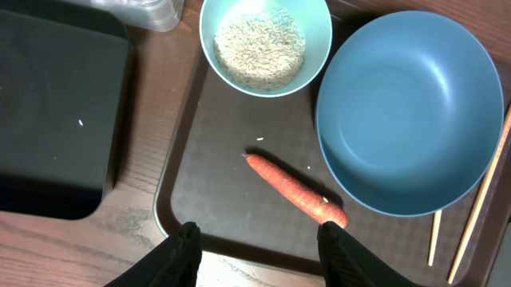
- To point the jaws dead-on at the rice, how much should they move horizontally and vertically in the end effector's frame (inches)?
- Right by 0.1 inches, up by 2.0 inches.
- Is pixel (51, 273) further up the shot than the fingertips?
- No.
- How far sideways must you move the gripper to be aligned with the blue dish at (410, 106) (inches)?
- Right by 7.0 inches.
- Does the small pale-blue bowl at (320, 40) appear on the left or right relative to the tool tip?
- Right.
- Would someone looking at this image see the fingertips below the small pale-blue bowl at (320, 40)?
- Yes.
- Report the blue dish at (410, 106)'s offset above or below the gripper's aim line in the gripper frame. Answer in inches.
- Down by 0.8 inches.
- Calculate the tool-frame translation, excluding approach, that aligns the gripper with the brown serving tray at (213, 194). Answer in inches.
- Left by 1.9 inches, down by 3.9 inches.
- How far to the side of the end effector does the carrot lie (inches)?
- Right by 2.2 inches.
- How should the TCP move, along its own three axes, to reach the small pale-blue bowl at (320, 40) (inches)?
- Right by 2.4 inches, up by 2.1 inches, forward by 7.7 inches.
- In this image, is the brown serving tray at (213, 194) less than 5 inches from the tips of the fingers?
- No.
